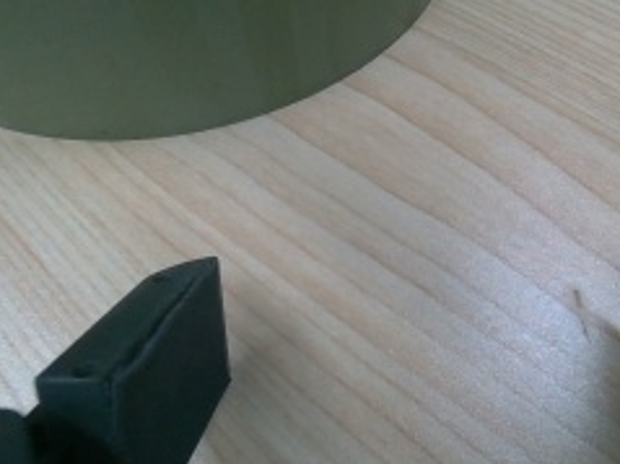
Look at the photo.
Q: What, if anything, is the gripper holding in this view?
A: The gripper does not appear to be holding anything.
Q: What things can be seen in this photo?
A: A wood-grain surface, a green curved object, and a dark gripper finger
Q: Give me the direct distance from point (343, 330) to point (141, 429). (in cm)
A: 4.8
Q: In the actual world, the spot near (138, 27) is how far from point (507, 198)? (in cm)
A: 7.8
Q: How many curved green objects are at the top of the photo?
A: One
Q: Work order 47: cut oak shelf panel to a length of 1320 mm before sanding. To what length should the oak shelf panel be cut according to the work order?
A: The oak shelf panel should be cut to 1320 mm.
